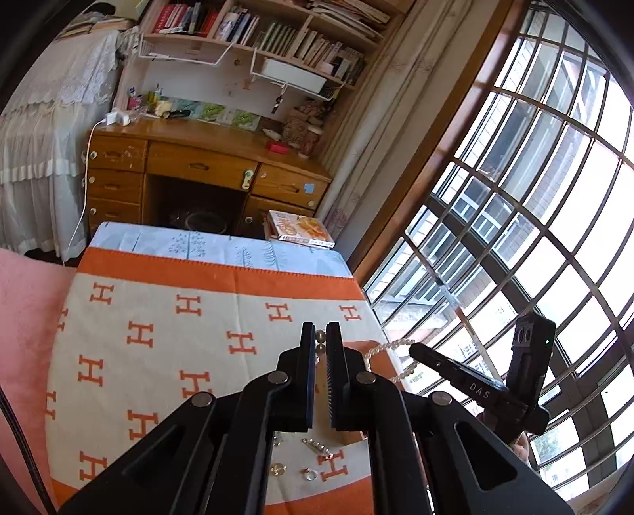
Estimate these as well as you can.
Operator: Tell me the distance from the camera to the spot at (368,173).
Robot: About 103.0 cm.
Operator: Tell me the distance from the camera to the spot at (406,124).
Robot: About 87.1 cm.
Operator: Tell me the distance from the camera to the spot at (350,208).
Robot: About 115.1 cm.
